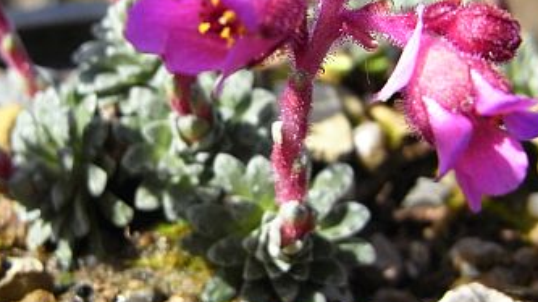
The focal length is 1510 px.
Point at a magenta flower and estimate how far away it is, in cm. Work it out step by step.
Pixel: (466, 115)
Edges: (407, 41), (521, 183)
Span in the image = √((521 − 407)² + (183 − 41)²) = 182 px
Real span ≈ 1.3 cm
Distance = focal length × real span ÷ span in the image = 1510 × 1.3 ÷ 182 = 10.8 cm
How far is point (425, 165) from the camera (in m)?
0.16
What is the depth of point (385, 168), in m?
0.15
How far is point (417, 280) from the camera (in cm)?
14.3
